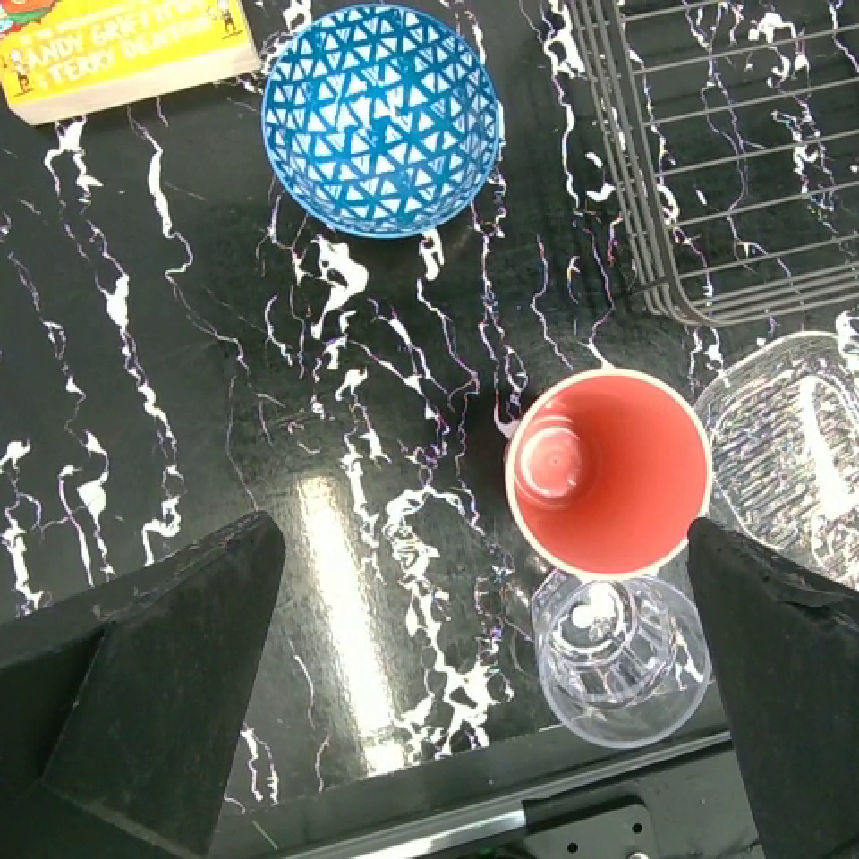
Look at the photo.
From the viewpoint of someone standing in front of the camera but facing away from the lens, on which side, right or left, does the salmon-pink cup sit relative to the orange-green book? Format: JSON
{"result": "right"}
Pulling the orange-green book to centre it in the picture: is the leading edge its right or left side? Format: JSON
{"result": "right"}
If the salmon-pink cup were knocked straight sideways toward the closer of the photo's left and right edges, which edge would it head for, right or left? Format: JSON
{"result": "right"}
